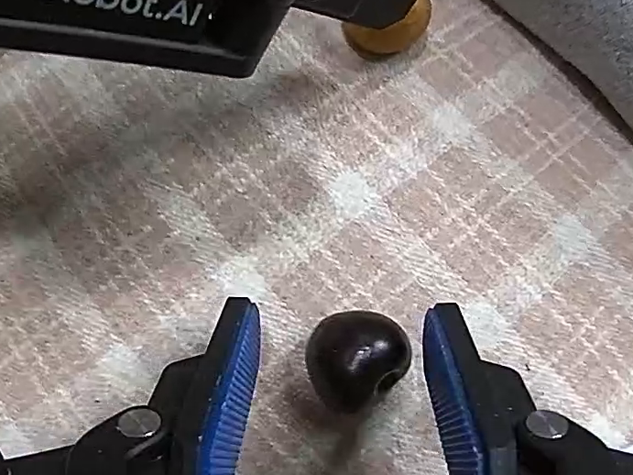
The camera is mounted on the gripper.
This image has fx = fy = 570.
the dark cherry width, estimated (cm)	2.4
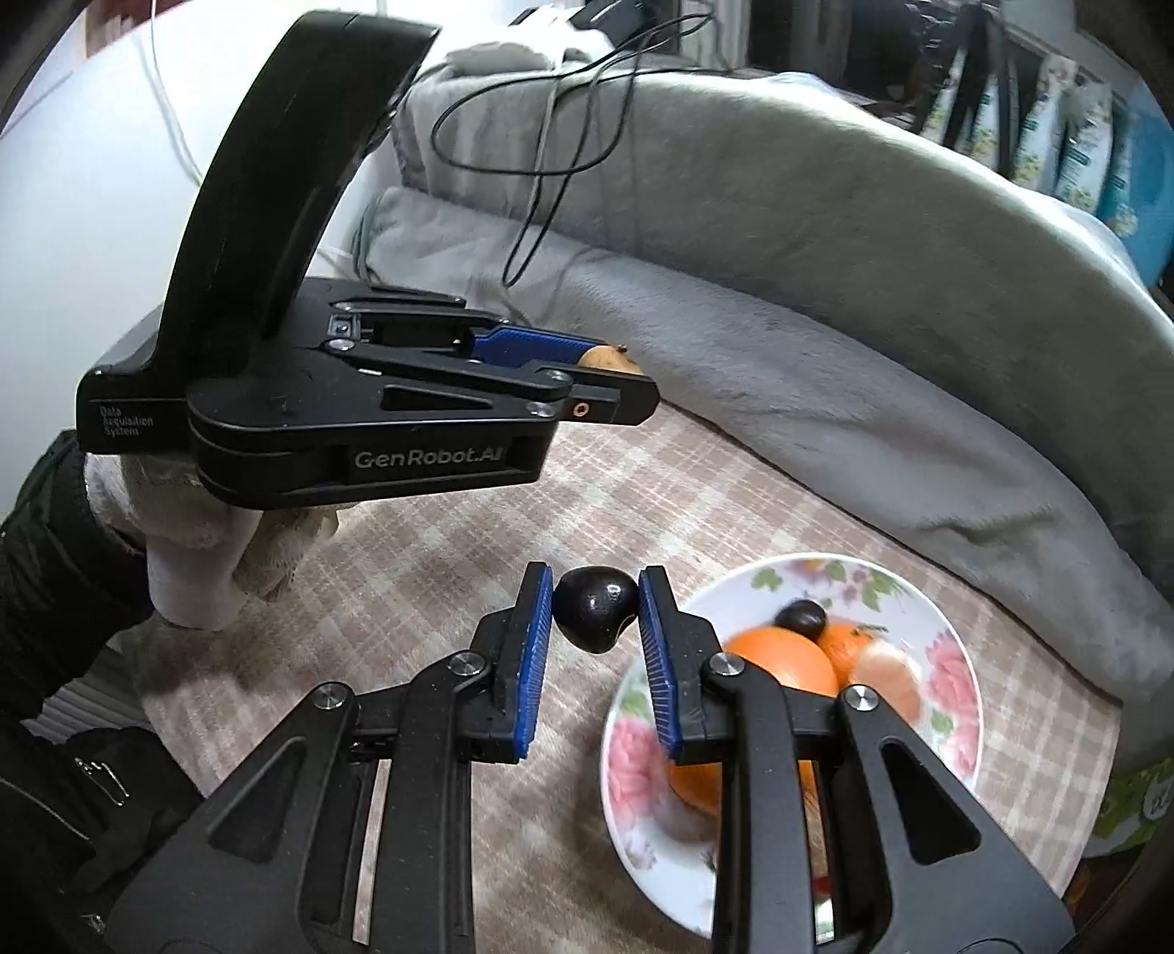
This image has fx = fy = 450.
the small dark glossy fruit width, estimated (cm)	2.3
